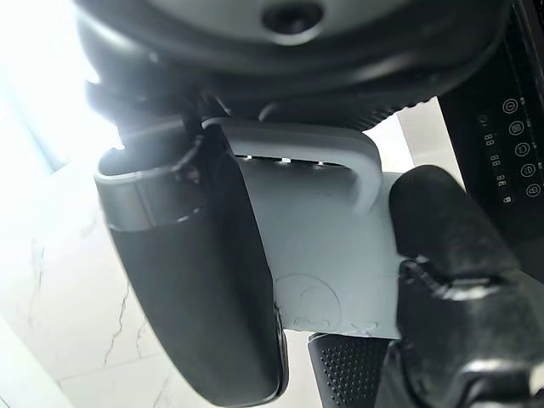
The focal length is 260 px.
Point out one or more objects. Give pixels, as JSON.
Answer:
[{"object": "mug", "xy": [327, 263]}]

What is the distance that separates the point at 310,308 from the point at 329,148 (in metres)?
0.054

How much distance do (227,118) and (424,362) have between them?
7.9 cm

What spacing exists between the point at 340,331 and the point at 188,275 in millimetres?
61

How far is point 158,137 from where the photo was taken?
53 millimetres

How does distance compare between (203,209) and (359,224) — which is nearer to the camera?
(203,209)

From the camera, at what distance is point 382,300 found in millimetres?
88

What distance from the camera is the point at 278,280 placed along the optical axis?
0.286ft

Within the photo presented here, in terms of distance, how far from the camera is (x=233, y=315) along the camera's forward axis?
6.7cm

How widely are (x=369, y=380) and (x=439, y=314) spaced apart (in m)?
0.079

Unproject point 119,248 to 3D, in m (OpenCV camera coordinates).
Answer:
(-0.034, 0.008, 0.058)

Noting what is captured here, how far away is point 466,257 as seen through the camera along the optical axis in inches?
2.45

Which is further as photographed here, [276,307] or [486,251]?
[276,307]

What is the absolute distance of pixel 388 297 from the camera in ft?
0.289

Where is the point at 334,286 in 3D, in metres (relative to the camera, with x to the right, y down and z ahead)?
(0.021, 0.026, 0.087)

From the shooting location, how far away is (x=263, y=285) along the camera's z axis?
0.245 feet

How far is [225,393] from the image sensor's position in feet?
0.258
